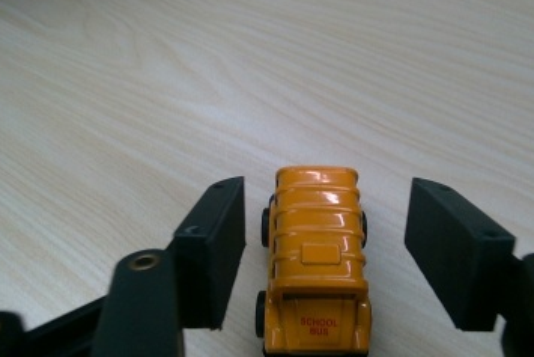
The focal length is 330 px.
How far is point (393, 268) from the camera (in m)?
0.137
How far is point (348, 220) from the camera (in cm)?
9.0
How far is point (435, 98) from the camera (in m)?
0.183
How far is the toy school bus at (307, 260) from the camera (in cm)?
8.8
